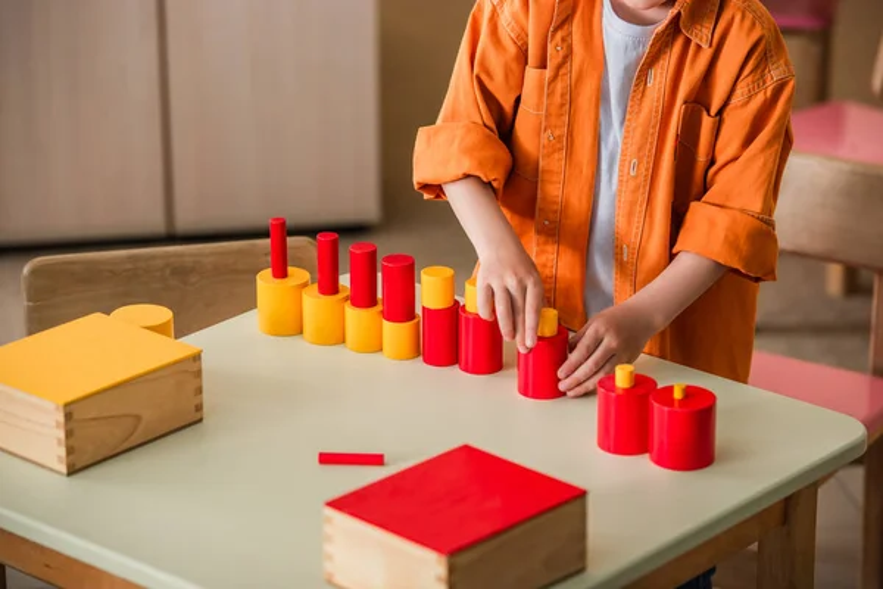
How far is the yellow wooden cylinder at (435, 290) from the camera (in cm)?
197.8
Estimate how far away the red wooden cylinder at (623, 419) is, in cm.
179.6
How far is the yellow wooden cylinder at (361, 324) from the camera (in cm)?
200.1
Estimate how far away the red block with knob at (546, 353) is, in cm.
189.4
